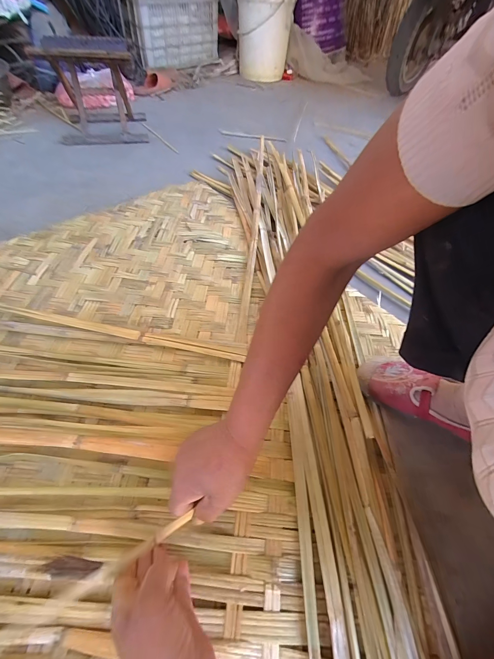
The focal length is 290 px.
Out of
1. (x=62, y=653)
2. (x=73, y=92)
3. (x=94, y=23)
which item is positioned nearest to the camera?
(x=62, y=653)

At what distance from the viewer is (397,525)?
0.380 m

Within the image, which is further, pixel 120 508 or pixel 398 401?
pixel 398 401

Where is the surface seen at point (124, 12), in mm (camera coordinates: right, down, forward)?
(-569, -1472, 1339)

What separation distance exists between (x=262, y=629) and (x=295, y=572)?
0.061 m

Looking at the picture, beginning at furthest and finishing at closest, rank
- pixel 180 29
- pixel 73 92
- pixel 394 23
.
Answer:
pixel 394 23 > pixel 180 29 > pixel 73 92

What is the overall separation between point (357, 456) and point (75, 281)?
2.042ft

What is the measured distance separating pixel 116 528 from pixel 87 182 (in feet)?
2.967

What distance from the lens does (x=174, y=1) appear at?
1.313 m

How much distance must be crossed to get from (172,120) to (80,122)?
13.94 inches

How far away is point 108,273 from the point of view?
62.6 cm

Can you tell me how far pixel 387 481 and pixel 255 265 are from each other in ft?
1.568

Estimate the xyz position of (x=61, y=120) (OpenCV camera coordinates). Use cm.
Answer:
(-71.0, -80.2, 110.4)

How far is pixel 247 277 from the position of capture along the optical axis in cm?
64.0

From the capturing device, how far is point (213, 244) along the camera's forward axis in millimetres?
717

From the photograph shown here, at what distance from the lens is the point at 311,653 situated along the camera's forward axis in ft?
0.971

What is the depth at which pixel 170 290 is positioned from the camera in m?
0.618

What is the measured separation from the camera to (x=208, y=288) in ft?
2.052

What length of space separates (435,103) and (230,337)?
436mm

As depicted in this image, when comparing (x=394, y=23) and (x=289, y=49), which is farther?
(x=394, y=23)

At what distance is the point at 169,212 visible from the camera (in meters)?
0.777

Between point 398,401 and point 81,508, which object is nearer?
point 81,508

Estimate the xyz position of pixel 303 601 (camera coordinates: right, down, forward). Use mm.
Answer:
(64, 306, 324)
